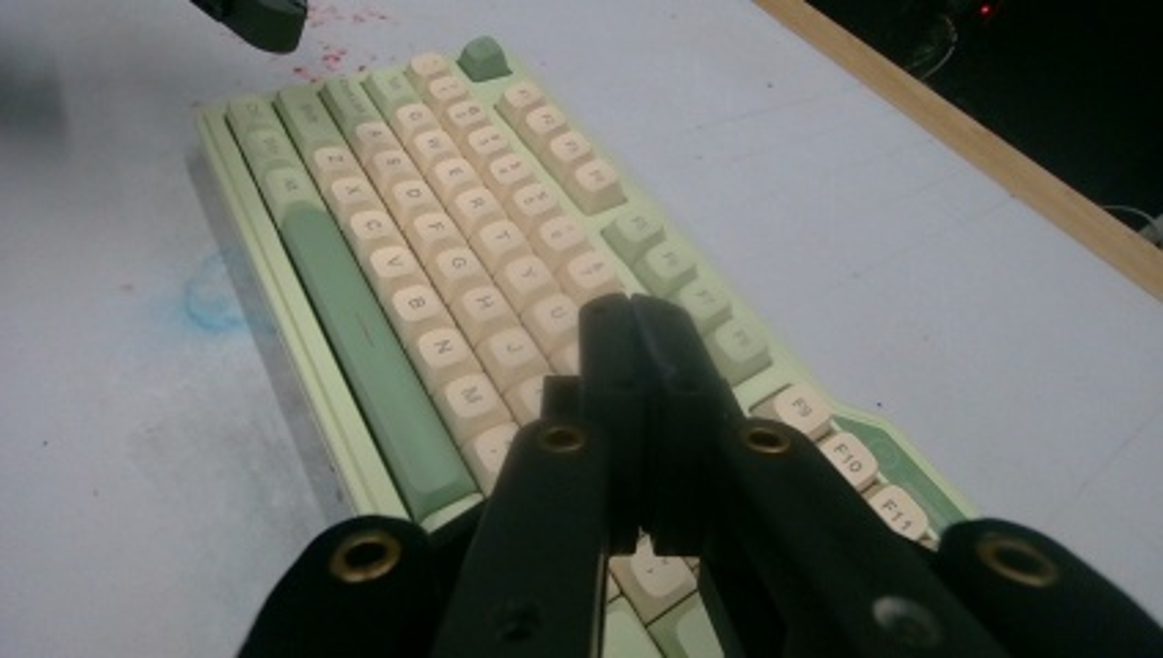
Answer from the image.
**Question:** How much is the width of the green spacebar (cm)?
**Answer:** 1.7 cm

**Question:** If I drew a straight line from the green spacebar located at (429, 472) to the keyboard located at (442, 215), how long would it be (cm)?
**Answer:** 9.7 cm

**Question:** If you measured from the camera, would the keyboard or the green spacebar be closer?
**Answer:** the green spacebar

